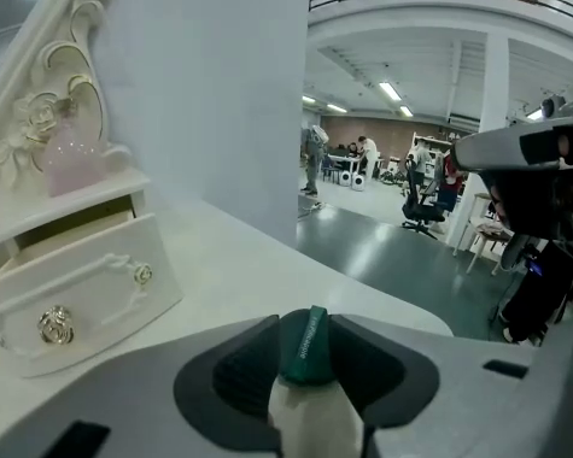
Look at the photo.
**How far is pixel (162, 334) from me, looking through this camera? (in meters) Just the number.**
0.11

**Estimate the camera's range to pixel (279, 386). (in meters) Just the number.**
0.09

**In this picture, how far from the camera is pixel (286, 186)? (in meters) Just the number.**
0.57

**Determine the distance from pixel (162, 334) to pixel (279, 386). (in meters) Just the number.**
0.09

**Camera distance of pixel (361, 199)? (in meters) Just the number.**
3.73

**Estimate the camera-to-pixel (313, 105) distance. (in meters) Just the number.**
4.32

